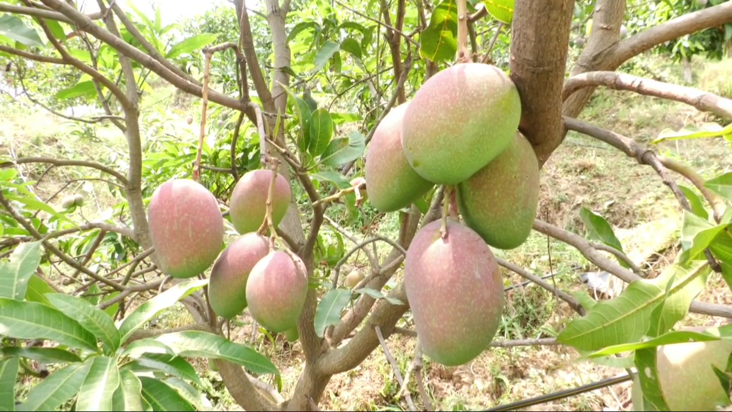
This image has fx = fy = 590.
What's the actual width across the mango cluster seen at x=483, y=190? About 14.2 cm.
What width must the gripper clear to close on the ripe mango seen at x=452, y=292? About 8.0 cm.
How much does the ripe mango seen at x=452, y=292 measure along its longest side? About 12.1 cm.
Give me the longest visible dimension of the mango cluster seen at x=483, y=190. About 25.1 cm.
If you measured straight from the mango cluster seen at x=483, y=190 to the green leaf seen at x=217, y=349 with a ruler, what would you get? About 29.4 cm.
